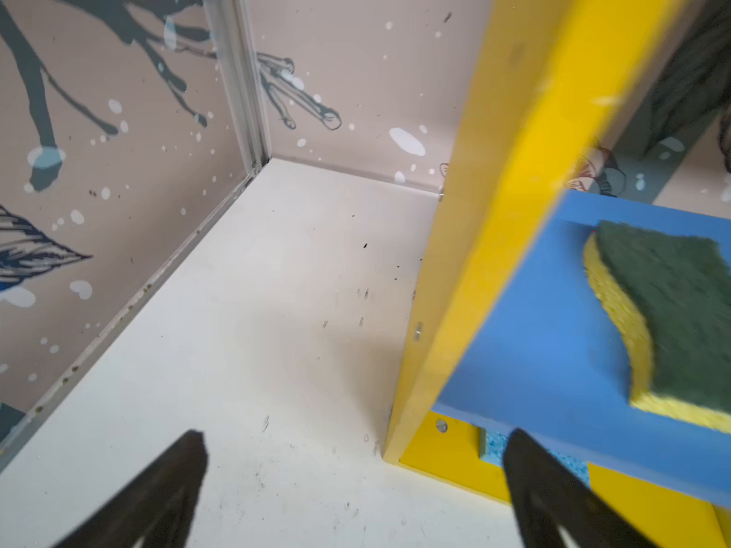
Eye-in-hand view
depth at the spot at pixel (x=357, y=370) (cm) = 31
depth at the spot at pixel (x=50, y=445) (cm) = 25
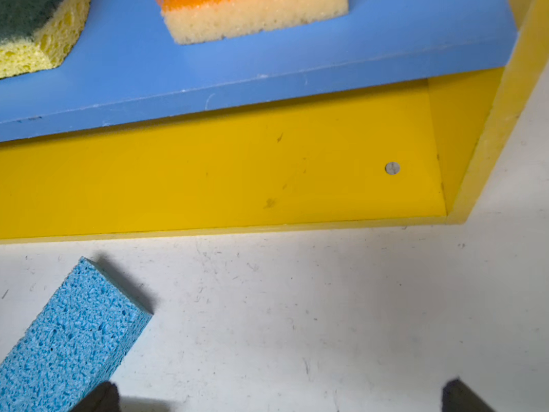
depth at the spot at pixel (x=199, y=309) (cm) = 25
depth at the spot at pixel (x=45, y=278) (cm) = 30
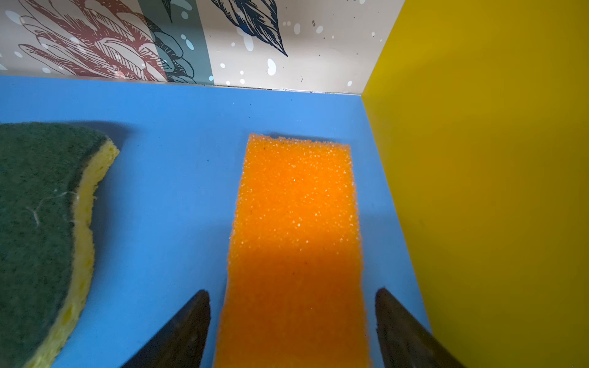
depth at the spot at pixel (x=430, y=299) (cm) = 11
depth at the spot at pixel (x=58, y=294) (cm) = 9
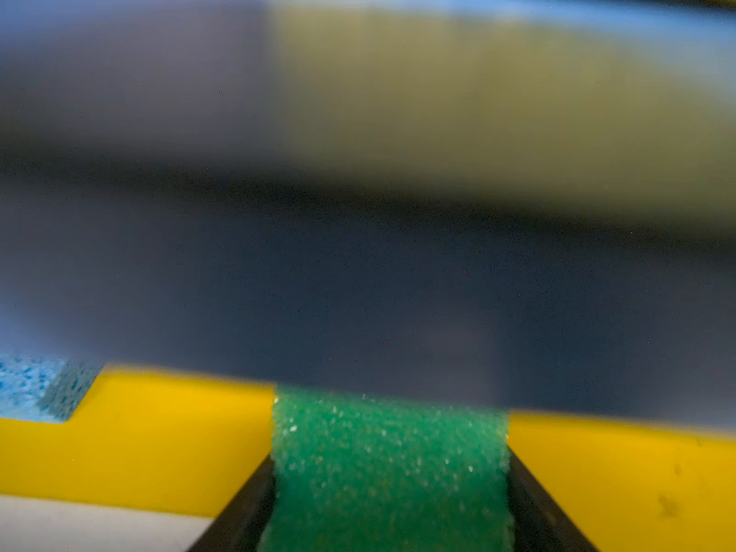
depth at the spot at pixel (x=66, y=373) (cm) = 13
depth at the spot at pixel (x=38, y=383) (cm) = 12
